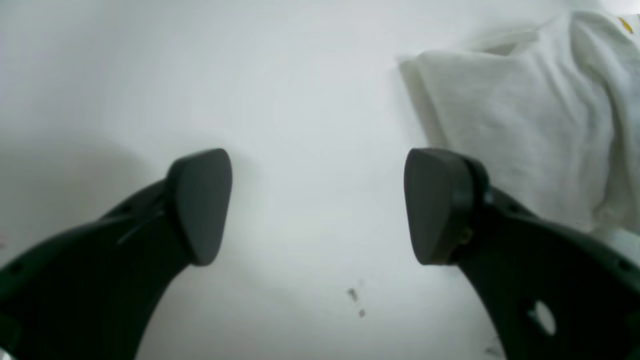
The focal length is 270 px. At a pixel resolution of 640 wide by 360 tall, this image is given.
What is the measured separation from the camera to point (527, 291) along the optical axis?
62 mm

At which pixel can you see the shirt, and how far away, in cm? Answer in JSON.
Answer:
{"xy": [525, 140], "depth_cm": 20.5}

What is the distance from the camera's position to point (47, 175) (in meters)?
0.20

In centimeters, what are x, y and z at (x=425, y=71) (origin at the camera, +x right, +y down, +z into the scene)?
(8.5, -9.5, 23.0)

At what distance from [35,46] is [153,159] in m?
0.14

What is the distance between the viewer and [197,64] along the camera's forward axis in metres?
0.23

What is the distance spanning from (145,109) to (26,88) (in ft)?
0.30

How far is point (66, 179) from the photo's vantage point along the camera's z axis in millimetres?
206

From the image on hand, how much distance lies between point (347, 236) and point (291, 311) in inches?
2.84

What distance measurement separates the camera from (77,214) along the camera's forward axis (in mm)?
203

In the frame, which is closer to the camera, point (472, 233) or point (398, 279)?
point (472, 233)

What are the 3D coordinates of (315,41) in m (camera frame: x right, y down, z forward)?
(-0.009, -0.130, 0.248)

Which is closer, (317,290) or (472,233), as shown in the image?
(472,233)

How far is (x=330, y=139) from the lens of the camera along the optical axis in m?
0.23

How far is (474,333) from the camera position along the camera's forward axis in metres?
0.22

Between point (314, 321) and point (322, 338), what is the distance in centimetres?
1.4

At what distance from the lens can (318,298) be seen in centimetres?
21.3
